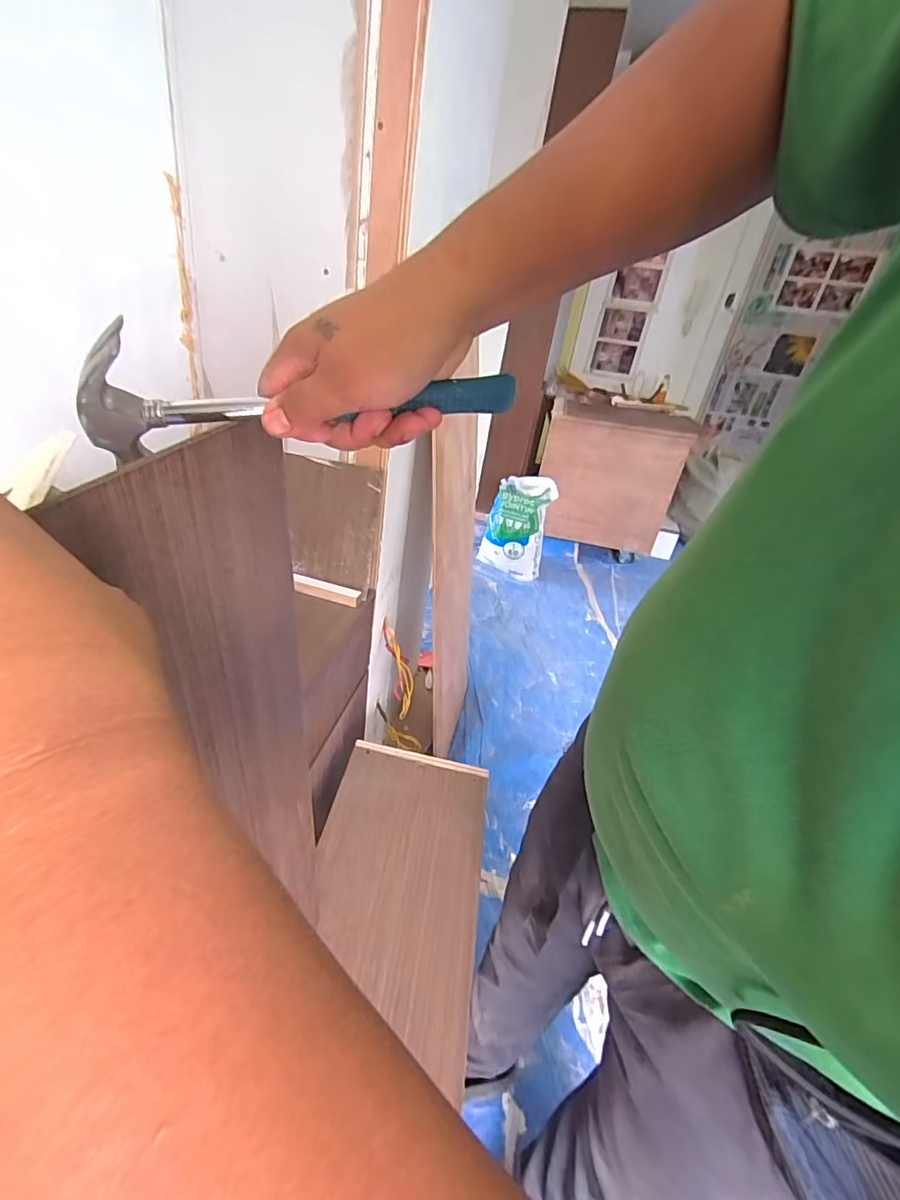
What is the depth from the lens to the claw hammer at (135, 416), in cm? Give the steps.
Edges: (85, 356), (502, 413)
Real size across the view ≈ 23.5 cm
Size in pixels = √((502 - 85)² + (413 - 356)²) = 421 px
Focal length ≈ 520 px
Depth = focal length × real size / size in pixels = 520 × 23.5 / 421 = 29.0 cm
